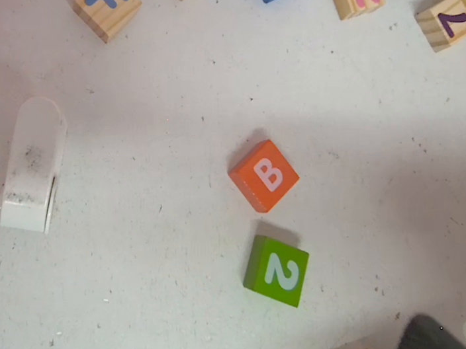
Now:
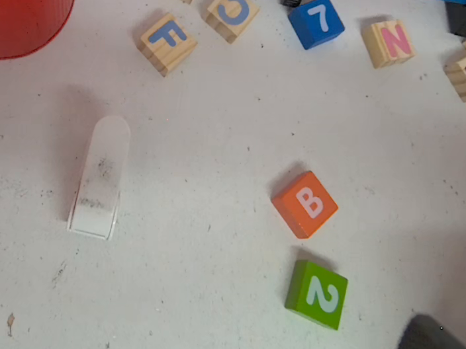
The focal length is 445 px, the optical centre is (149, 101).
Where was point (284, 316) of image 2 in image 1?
[242, 296]
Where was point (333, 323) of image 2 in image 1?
[293, 300]
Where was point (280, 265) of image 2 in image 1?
[238, 242]
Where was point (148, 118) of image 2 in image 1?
[89, 91]
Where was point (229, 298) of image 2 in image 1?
[183, 281]
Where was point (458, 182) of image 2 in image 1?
[427, 139]
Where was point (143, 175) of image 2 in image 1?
[86, 156]
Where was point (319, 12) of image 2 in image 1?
out of view
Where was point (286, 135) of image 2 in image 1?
[244, 100]
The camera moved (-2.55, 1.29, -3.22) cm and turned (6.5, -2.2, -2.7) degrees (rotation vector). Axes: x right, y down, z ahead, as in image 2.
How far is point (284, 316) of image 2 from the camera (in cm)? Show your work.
Match in image 1: (242, 296)
Lens distortion: small, but non-square pixels can throw off triangulation
Estimated depth: about 27.8 cm
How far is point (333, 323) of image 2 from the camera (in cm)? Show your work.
Match in image 1: (293, 300)
Lens distortion: small, but non-square pixels can throw off triangulation
Estimated depth: about 26.8 cm
